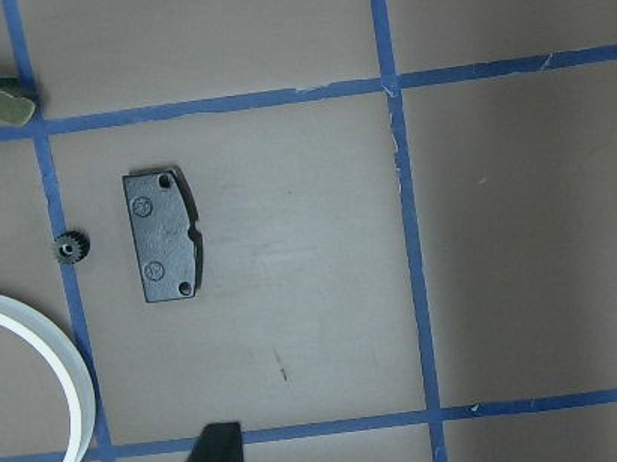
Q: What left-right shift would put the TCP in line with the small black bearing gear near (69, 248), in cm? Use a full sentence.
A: In the left-right direction, the small black bearing gear near (69, 248) is displaced from the claw by 24 cm left.
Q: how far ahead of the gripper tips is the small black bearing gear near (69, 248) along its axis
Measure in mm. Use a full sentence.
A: The axial distance from the jaws to the small black bearing gear near (69, 248) is 311 mm.
